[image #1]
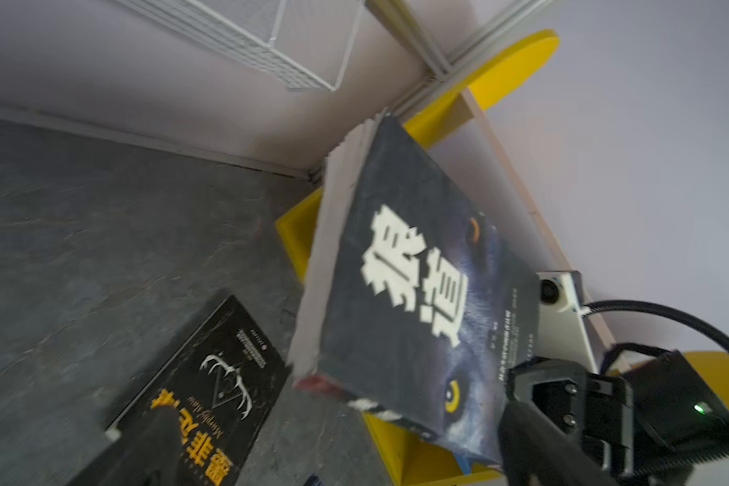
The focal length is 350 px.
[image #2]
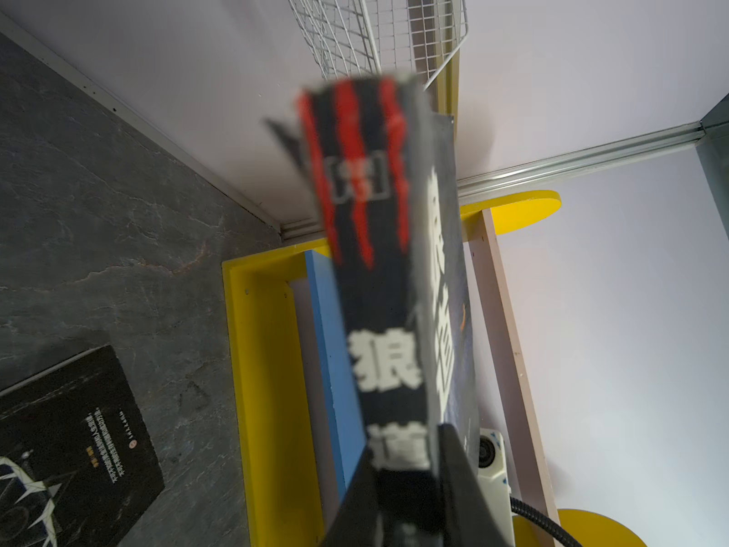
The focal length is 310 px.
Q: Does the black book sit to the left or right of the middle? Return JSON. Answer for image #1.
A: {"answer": "left"}
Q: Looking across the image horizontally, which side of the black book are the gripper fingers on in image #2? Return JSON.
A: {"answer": "right"}
